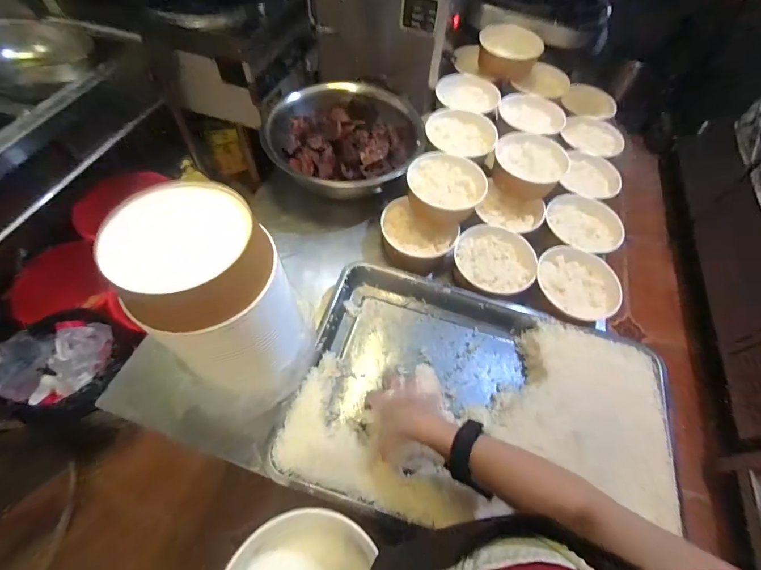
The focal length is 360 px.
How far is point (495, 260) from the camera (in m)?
0.700
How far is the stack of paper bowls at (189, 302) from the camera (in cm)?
44.7
